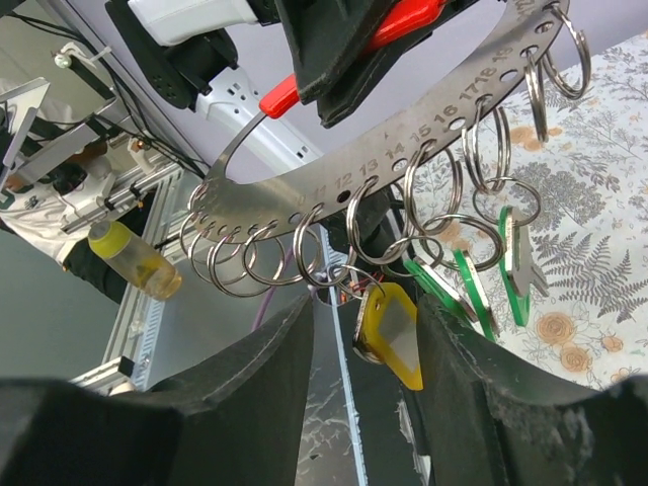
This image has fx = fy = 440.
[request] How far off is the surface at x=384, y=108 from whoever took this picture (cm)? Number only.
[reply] 81.4
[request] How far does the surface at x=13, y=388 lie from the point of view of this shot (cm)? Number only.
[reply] 3.5
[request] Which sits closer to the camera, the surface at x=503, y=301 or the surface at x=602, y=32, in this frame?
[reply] surface at x=503, y=301
